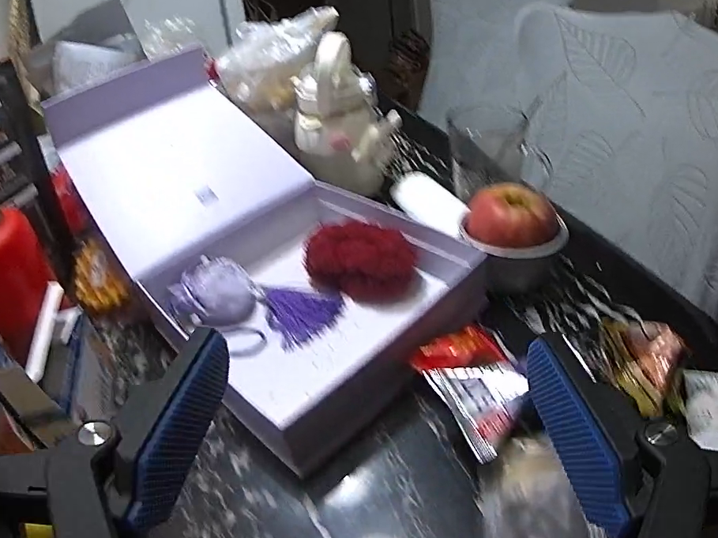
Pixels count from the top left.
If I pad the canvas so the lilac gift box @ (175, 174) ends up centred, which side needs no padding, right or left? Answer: Right.
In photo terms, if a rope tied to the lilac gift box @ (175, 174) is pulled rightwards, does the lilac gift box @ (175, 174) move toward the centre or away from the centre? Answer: Toward the centre.
